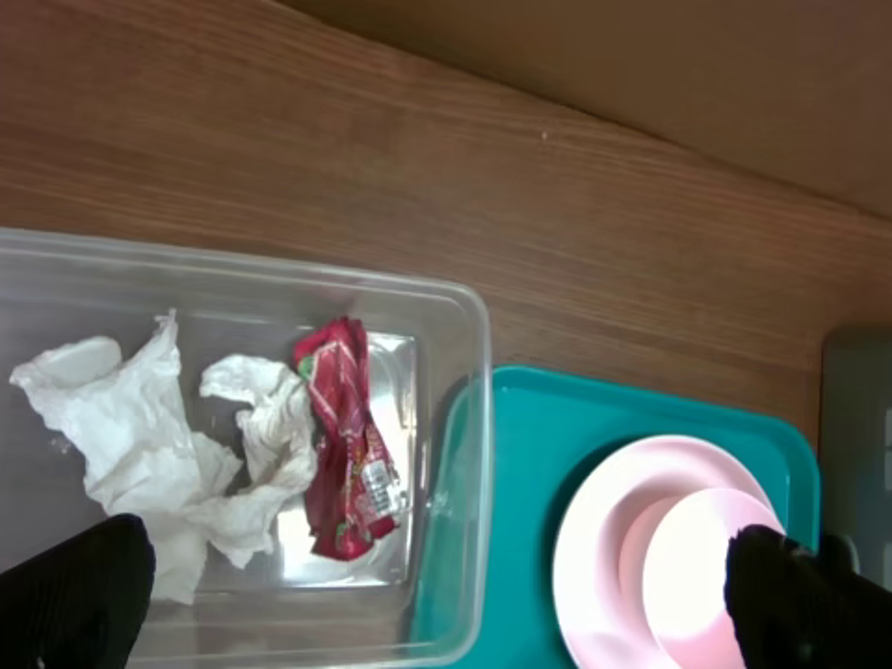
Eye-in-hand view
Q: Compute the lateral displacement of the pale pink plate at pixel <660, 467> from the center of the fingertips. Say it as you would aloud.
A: right by six inches
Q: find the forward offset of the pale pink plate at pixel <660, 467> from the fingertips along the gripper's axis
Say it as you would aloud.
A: eleven inches
